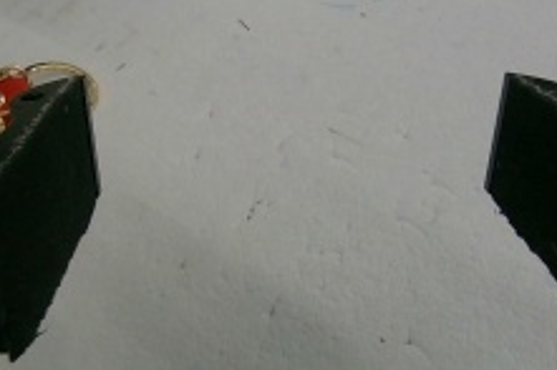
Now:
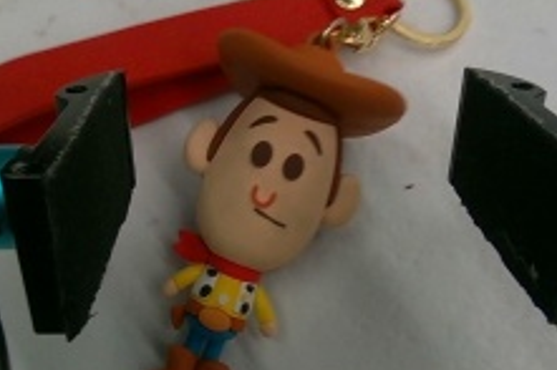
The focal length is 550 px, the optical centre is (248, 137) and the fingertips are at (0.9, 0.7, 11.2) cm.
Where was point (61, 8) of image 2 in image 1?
out of view
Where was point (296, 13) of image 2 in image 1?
out of view
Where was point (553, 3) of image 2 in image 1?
[163, 72]
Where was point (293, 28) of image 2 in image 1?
out of view
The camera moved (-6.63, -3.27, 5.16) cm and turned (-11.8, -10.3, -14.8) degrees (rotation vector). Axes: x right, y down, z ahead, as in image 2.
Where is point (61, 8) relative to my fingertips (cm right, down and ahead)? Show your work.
Same point in image 1: out of view, so can't triangulate
Depth ≈ 14.6 cm
Right of the camera = (x − centre x) × depth ÷ focal length = (61 − 248) × 14.6 ÷ 550 = -5.0 cm
Down from the camera = (y − centre y) × depth ÷ focal length = (8 − 137) × 14.6 ÷ 550 = -3.4 cm
Offset = (right, down, depth) − fingertips = (-5.0, -3.4, 14.6) − (0.9, 0.7, 11.2) = (-5.9, -4.1, 3.4) cm
Between the fingers? no
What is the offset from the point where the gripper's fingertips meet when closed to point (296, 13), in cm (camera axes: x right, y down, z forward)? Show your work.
Same point in image 1: out of view, so can't triangulate
Depth ≈ 13.2 cm
Right of the camera = (x − centre x) × depth ÷ focal length = (296 − 248) × 13.2 ÷ 550 = 1.2 cm
Down from the camera = (y − centre y) × depth ÷ focal length = (13 − 137) × 13.2 ÷ 550 = -3.0 cm
Offset = (right, down, depth) − fingertips = (1.2, -3.0, 13.2) − (0.9, 0.7, 11.2) = (0.3, -3.7, 2.0) cm
Between the fingers? no
